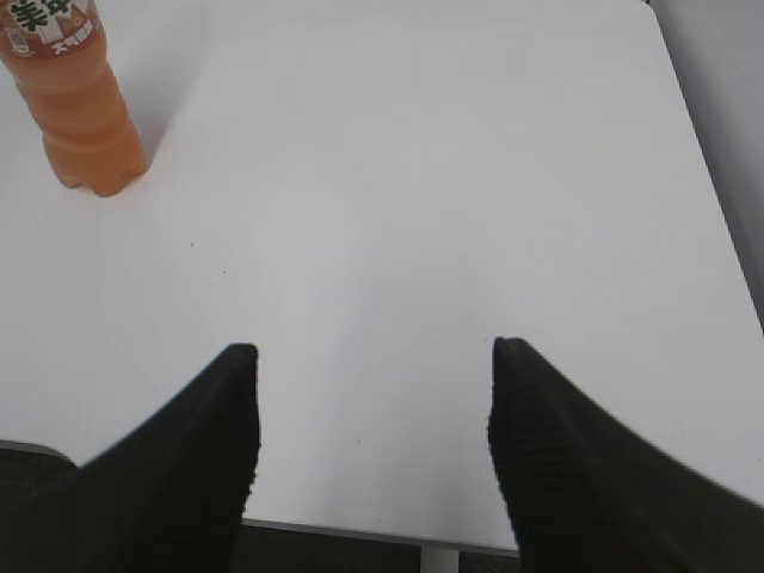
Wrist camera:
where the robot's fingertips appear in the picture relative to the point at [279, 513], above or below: above
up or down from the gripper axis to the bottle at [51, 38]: up
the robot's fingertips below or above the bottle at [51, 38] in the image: below
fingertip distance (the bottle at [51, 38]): 0.312 m
